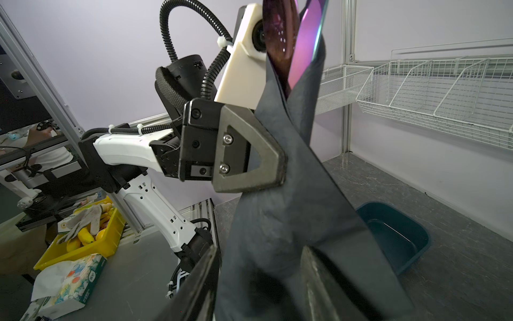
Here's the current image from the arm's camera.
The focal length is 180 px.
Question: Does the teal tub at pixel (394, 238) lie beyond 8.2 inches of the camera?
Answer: yep

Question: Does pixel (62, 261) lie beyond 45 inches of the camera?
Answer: nope

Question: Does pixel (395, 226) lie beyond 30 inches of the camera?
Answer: nope

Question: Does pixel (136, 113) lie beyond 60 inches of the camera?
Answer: nope

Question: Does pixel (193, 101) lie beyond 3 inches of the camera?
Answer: yep

